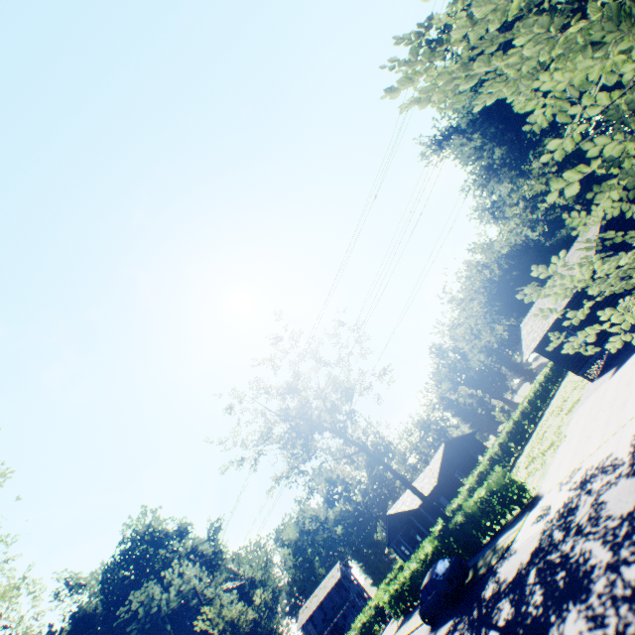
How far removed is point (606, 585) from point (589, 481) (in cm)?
594

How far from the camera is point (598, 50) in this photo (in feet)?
5.22

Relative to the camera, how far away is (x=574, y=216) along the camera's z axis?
1.19 metres

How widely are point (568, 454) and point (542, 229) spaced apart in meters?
48.4

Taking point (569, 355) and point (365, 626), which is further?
point (365, 626)

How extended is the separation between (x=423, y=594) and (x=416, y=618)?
7571mm

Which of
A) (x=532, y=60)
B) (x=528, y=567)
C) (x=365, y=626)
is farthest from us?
(x=365, y=626)

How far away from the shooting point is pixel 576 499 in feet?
39.2

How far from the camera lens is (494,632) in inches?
420

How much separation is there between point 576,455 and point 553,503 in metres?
3.39

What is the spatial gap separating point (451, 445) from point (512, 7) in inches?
1937

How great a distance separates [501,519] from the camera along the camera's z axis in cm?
1978

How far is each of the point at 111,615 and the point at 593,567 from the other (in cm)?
3774

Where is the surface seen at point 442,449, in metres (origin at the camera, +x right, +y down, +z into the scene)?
(16.41, 17.46, 41.84)

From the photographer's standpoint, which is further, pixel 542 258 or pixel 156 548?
pixel 542 258

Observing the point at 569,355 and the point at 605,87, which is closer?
the point at 569,355

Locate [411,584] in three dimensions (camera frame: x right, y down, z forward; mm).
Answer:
(7964, 22713, 26969)

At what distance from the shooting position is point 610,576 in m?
7.34

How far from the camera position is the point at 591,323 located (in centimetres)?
2372

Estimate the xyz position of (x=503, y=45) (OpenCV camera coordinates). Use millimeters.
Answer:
(19537, -28603, 33344)

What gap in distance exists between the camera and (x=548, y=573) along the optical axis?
10109 mm

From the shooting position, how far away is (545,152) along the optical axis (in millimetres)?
46625

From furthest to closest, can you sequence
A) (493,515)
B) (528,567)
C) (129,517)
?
(129,517), (493,515), (528,567)
